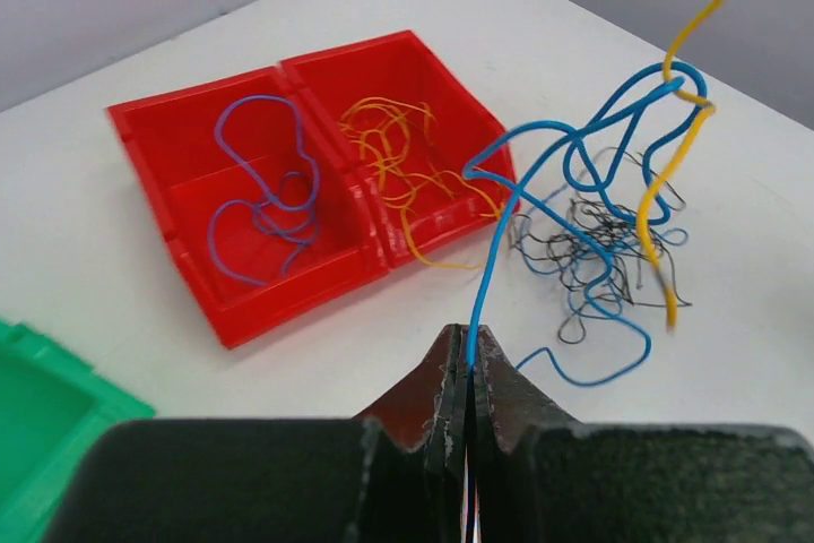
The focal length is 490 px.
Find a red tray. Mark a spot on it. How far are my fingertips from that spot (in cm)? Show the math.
Where the fingertips would meet: at (470, 338), depth ≈ 14.9 cm
Red tray: at (191, 178), depth ≈ 39.5 cm
Ahead = object depth - fingertip depth = 39.5 - 14.9 = 24.6 cm
Right of the fingertips ≈ -22.9 cm
Down from the fingertips ≈ -9.9 cm
Total distance = sqrt(ahead^2 + right^2 + down^2) = sqrt(24.6^2 + (-22.9)^2 + (-9.9)^2) = 35.0 cm
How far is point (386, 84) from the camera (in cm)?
43.2
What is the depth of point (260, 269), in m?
0.365
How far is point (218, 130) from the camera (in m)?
0.376
